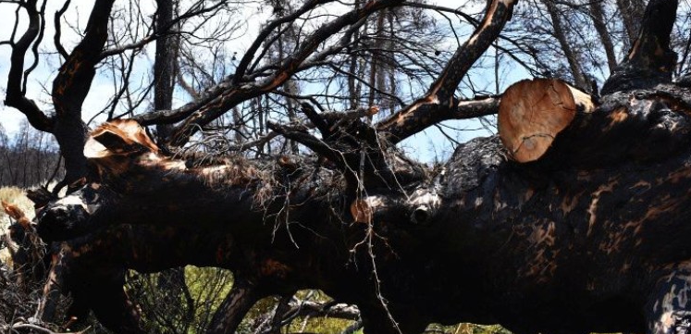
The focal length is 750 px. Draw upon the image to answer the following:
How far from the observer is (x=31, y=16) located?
266 inches

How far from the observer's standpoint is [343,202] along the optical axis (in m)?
4.31

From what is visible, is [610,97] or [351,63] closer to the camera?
[610,97]

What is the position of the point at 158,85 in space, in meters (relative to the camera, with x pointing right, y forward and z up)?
(-2.25, 8.88, 0.98)

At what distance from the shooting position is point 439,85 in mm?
5198

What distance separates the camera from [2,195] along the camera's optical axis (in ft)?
49.8

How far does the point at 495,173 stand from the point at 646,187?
29.9 inches

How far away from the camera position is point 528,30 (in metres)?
7.82

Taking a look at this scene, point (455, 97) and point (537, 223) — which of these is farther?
point (455, 97)

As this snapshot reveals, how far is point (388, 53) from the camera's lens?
346 inches

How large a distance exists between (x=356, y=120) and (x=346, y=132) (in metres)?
0.08

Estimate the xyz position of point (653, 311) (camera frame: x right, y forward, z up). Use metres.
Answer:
(1.51, 3.77, -0.70)

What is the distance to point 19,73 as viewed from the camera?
6.31 metres

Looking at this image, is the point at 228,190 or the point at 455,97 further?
the point at 455,97

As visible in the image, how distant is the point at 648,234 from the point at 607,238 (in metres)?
0.20

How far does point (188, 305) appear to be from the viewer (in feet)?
22.9

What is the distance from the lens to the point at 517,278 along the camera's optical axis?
4.16m

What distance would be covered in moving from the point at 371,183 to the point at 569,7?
4.54 metres

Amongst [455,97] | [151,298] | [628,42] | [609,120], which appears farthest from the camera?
[628,42]

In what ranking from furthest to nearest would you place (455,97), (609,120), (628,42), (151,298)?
1. (628,42)
2. (151,298)
3. (455,97)
4. (609,120)

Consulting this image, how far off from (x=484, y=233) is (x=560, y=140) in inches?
24.9

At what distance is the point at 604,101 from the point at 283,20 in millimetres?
3918

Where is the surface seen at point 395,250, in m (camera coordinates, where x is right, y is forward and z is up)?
(0.29, 4.40, -0.48)
